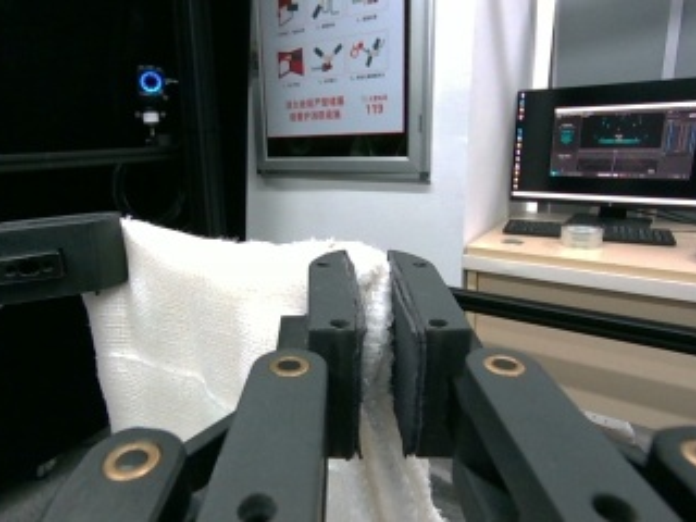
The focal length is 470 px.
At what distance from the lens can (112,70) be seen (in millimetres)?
1249

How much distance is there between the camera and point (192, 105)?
1.313m

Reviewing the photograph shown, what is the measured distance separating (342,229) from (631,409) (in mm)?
915

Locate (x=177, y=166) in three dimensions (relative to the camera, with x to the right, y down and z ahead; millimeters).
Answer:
(-529, -293, 1435)

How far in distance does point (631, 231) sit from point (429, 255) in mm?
558

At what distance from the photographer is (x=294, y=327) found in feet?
0.304

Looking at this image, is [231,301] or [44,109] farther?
[44,109]

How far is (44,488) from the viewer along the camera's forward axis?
1401 millimetres

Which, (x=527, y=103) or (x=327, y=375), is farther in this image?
(x=527, y=103)

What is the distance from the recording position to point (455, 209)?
128.9 cm

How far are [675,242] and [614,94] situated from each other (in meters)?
0.458

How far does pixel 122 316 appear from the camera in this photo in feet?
0.510

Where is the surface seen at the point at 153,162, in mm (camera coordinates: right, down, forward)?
(-577, -293, 1367)

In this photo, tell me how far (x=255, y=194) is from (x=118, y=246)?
1567mm

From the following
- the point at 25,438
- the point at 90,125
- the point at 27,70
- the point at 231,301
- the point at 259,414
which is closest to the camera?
the point at 259,414

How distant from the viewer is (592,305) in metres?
1.161

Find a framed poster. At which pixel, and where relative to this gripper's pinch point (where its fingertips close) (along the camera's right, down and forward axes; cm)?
[344, 83], offset (-1.4, -52.3, 125.8)

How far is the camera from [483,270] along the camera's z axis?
1281mm
